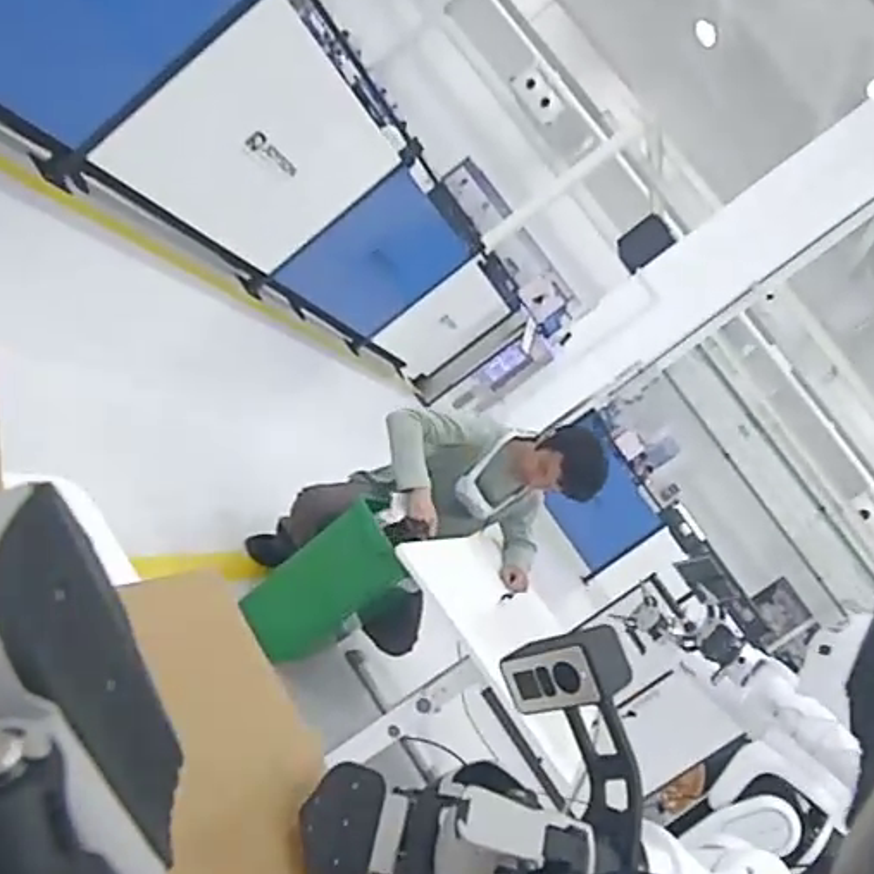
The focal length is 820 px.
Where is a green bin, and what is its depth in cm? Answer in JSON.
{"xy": [297, 612], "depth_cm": 221.3}
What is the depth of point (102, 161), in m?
3.062
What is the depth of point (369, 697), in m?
2.570
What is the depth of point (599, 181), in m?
6.427
